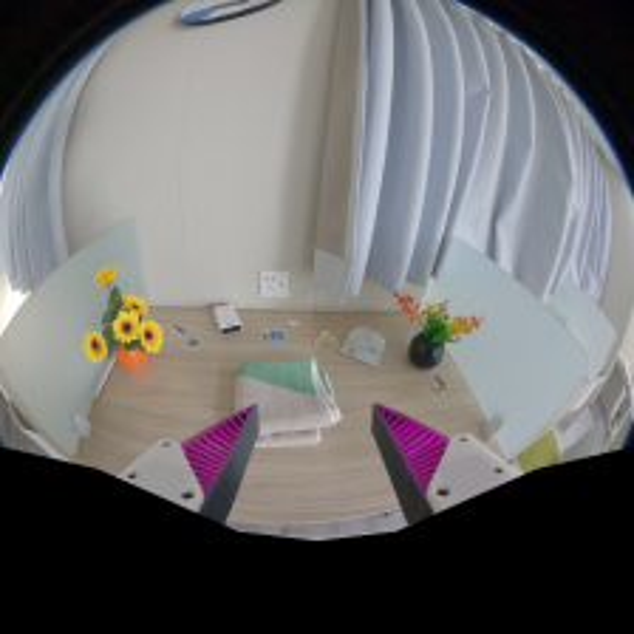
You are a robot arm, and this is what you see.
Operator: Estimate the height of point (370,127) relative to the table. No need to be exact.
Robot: About 56cm.
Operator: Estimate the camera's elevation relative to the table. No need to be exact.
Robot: About 46cm.
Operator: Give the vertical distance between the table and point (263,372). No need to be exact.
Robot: About 4cm.
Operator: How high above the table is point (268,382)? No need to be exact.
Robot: About 4cm.
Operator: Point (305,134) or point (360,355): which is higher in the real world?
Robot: Point (305,134).
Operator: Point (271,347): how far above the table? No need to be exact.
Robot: About 0cm.
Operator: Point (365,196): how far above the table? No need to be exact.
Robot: About 40cm.
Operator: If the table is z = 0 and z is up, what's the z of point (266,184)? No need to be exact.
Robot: About 39cm.
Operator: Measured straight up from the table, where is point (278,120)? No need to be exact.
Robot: About 57cm.
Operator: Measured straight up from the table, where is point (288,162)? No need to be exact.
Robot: About 45cm.
